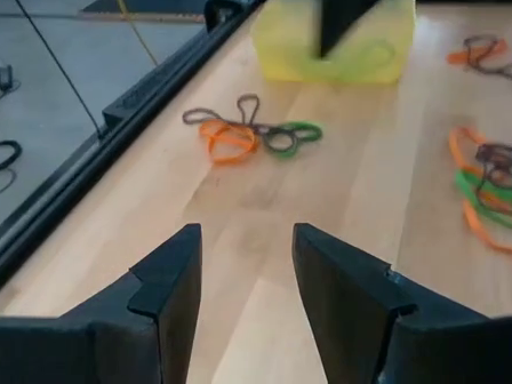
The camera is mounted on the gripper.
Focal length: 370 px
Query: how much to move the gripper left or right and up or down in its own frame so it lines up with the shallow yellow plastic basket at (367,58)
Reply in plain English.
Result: You'd move 165 mm to the right and 44 mm up.
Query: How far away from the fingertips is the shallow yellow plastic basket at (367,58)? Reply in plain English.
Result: I'd put it at 392 mm.
